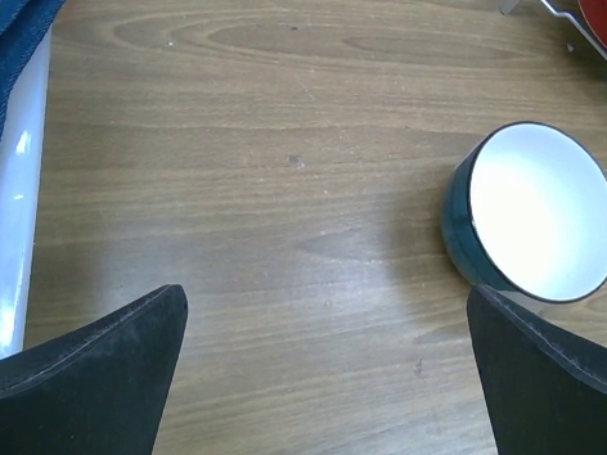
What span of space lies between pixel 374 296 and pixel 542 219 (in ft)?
0.416

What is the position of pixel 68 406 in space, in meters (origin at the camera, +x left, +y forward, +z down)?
(0.042, 0.092, 0.032)

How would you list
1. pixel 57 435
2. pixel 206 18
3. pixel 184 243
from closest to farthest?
pixel 57 435 → pixel 184 243 → pixel 206 18

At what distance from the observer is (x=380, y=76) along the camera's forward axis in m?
0.362

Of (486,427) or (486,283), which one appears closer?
(486,283)

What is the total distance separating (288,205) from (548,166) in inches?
6.81

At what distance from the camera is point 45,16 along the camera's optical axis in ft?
0.622

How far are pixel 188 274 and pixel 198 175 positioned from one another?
0.060m

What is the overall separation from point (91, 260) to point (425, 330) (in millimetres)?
201

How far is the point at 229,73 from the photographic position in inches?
13.09

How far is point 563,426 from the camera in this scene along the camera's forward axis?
0.082 metres

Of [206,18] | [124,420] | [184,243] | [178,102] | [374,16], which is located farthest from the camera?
[374,16]

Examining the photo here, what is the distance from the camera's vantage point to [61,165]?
0.958 feet

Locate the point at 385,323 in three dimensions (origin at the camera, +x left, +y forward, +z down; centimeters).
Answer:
(-5.1, 31.2, 6.0)

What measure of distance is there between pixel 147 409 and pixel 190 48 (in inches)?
10.32

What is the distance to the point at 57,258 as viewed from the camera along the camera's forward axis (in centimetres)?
27.8

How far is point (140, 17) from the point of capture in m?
0.328

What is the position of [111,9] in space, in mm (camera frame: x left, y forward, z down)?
(119, 325, -136)

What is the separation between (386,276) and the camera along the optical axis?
1.053 feet

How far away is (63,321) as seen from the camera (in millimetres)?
271

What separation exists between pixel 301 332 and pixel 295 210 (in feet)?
0.248

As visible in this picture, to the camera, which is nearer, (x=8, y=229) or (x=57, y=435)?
(x=57, y=435)

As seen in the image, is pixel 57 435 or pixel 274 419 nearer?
pixel 57 435
